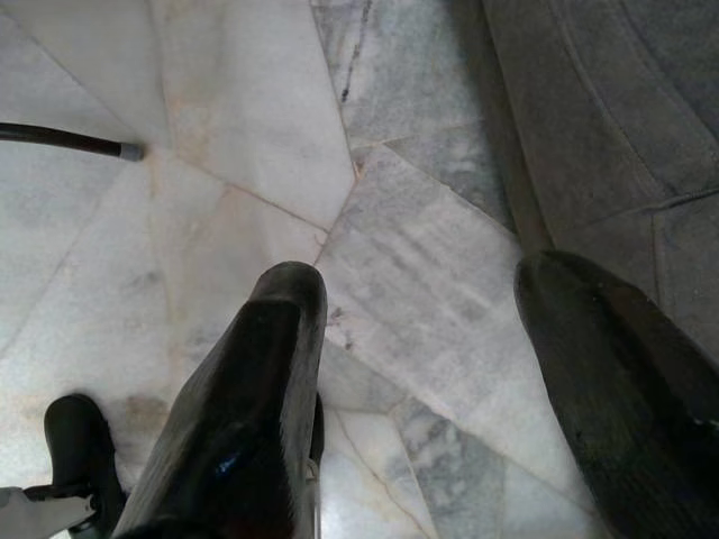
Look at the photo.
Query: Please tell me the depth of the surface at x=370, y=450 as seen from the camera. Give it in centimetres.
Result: 64.9
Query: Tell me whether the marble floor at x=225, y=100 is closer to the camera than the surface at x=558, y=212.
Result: nope
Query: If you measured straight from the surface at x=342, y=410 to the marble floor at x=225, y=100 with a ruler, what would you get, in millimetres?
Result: 495
